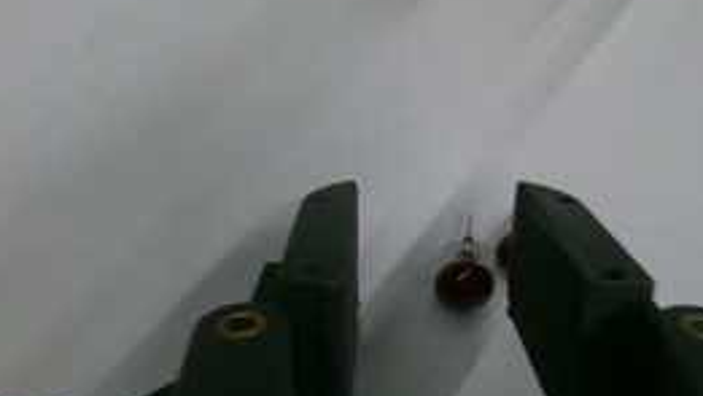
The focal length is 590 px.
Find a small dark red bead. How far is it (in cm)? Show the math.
Position in the image: (467, 281)
Opposite edges: (445, 303), (483, 264)
Span in the image = √((483 − 445)² + (303 − 264)²) = 54 px
True span ≈ 1.1 cm
Distance from the camera = focal length × true span / span in the image = 590 × 1.1 / 54 = 12.0 cm
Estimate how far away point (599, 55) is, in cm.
15.5
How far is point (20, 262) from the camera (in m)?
0.116
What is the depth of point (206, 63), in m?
0.137
